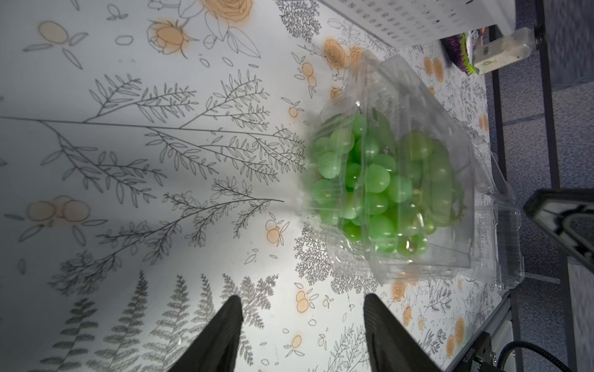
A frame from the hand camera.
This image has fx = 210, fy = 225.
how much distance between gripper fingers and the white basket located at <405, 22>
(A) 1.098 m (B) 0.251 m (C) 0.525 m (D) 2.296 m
B
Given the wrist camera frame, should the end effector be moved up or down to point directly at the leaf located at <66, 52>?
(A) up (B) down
A
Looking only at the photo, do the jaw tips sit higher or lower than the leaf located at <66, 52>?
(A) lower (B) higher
A
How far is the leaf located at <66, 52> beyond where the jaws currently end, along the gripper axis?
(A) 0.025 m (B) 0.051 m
B
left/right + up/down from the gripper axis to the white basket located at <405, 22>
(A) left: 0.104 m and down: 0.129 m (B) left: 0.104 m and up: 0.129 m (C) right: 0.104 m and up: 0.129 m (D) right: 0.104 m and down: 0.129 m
C
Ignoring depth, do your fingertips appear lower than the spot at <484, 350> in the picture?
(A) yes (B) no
B
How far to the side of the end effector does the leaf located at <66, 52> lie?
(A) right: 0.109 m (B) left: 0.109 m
B
